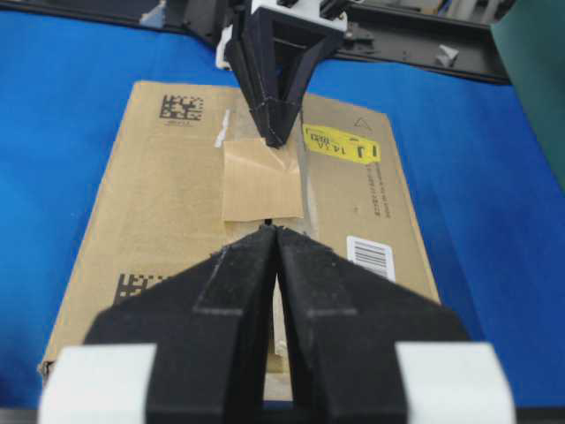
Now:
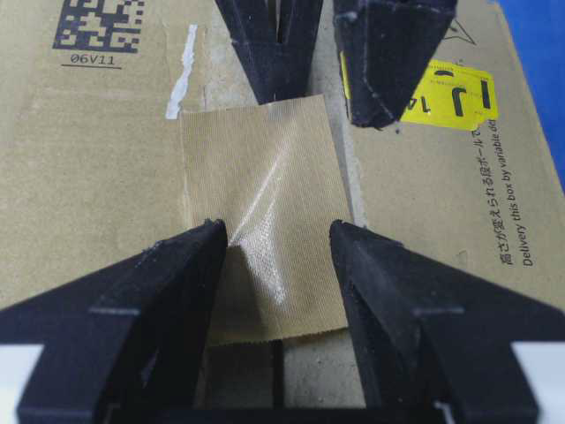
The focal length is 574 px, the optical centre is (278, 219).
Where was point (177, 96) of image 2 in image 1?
[220, 138]
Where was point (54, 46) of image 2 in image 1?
[159, 116]
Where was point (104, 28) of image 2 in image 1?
[184, 110]
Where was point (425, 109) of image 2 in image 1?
[343, 153]
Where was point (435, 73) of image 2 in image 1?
[349, 139]
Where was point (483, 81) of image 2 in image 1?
[374, 145]
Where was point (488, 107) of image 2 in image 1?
[375, 156]
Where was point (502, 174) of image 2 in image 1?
[379, 183]
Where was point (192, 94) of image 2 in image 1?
[227, 137]
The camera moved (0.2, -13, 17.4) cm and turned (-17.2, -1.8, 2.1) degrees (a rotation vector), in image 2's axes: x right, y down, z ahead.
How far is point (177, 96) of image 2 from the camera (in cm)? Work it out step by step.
Match in image 1: (220, 138)
Lens distortion: small
Corrected for the turn = (220, 138) rotated by (17.2, 1.8, -2.1) degrees = (227, -49)
Disparity in y = -49 − 96 = -145 px
Pixels from centre = -49 − 219 = -268 px
Depth = (focal length × move down − pixels from centre × move ahead) / disparity = (574 × (-13) − (-268) × 17.4) / (-145) = (-7462 − (-4663.2)) / (-145) = -2798.8 / (-145) = 19.3 cm
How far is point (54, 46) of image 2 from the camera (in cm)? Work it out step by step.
Match in image 1: (159, 116)
Lens distortion: small
Corrected for the turn = (159, 116) rotated by (17.2, 1.8, -2.1) degrees = (159, -72)
Disparity in y = -72 − 46 = -118 px
Pixels from centre = -72 − 219 = -291 px
Depth = (focal length × move down − pixels from centre × move ahead) / disparity = (574 × (-13) − (-291) × 17.4) / (-118) = (-7462 − (-5063.4)) / (-118) = -2398.6 / (-118) = 20.3 cm
